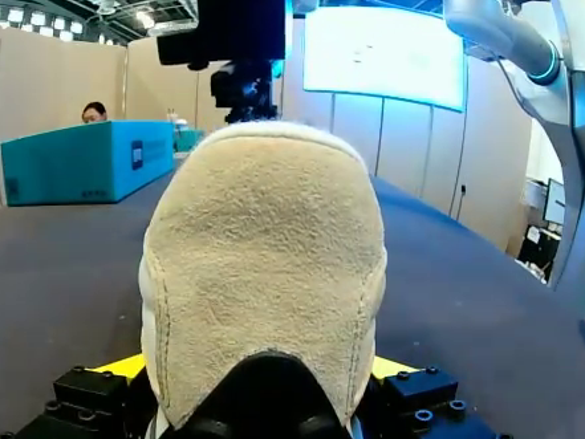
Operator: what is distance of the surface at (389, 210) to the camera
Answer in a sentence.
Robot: The camera is separated from the surface at (389, 210) by 509 mm.
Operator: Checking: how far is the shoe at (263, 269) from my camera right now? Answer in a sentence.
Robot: The depth of the shoe at (263, 269) is 76 mm.
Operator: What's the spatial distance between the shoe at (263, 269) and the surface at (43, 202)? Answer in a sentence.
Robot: The actual distance between the shoe at (263, 269) and the surface at (43, 202) is close to 549 mm.
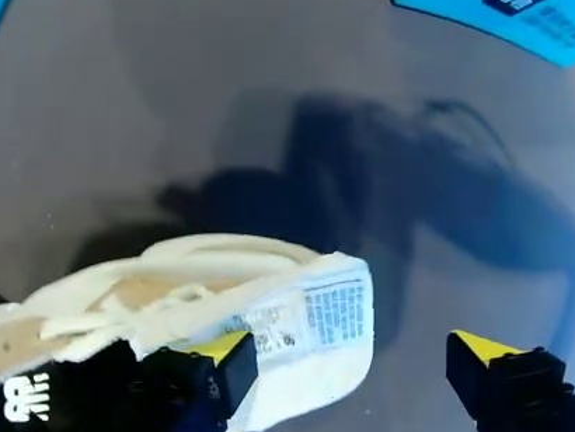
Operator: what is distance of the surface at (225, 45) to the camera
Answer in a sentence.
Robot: The camera is separated from the surface at (225, 45) by 178 mm.
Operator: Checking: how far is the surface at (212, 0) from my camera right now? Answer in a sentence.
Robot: The depth of the surface at (212, 0) is 176 mm.
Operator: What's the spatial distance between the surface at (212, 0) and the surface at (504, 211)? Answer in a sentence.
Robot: The actual distance between the surface at (212, 0) and the surface at (504, 211) is close to 314 mm.
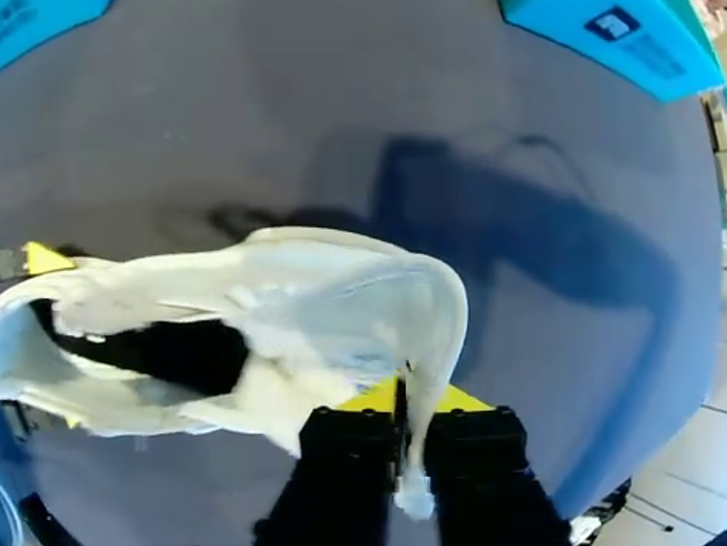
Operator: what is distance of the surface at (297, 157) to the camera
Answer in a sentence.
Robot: The camera is separated from the surface at (297, 157) by 204 mm.
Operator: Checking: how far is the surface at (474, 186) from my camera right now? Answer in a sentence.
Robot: The depth of the surface at (474, 186) is 232 mm.
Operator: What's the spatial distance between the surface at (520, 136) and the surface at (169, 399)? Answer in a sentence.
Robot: The actual distance between the surface at (520, 136) and the surface at (169, 399) is close to 340 mm.
